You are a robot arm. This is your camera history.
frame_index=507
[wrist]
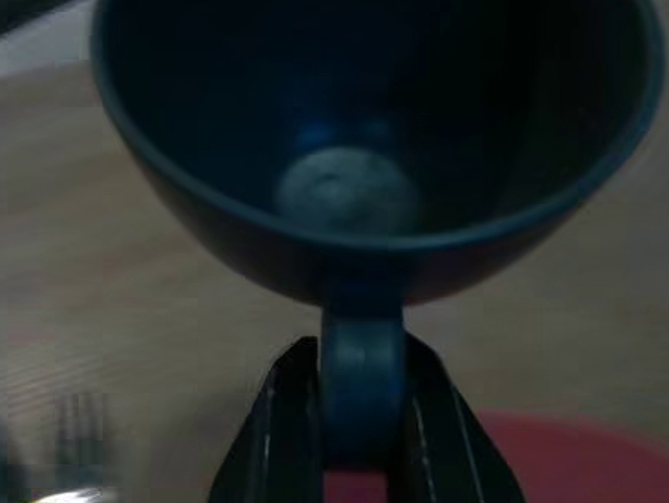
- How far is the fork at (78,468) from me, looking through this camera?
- 20.3 cm
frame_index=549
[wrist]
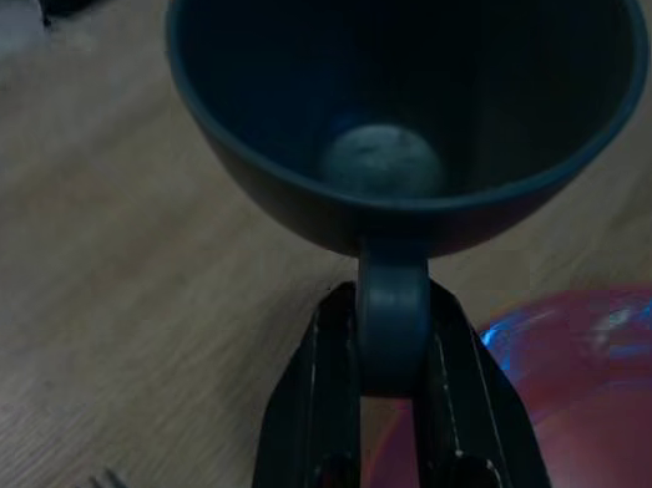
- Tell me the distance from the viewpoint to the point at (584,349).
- 18.6 cm
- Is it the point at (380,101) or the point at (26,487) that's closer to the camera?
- The point at (380,101)
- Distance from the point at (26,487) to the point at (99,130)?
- 18.0 cm
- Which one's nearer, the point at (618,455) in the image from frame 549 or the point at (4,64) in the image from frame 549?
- The point at (618,455) in the image from frame 549
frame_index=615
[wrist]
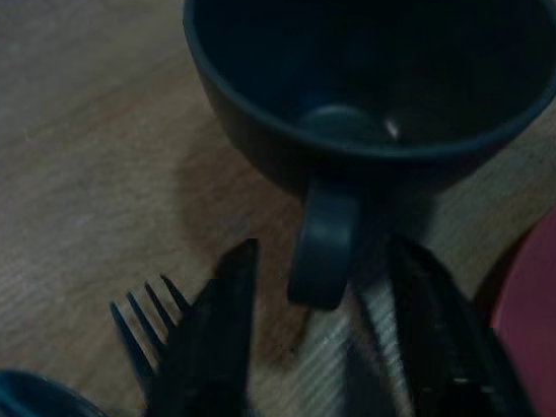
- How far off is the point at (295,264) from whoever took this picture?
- 9.8 cm
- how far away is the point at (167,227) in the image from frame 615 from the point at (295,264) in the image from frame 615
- 8.5 cm
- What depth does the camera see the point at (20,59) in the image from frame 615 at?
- 20.7 cm
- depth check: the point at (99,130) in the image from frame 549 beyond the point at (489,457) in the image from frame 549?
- Yes
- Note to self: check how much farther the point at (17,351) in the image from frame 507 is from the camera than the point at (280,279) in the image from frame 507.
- 14.9 cm
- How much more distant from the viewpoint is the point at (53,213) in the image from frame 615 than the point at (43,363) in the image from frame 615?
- 2.5 cm
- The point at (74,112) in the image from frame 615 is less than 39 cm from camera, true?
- Yes
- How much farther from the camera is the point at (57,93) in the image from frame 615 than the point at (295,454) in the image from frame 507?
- 12.3 cm
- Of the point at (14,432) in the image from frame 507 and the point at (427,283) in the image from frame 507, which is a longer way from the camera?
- The point at (14,432) in the image from frame 507
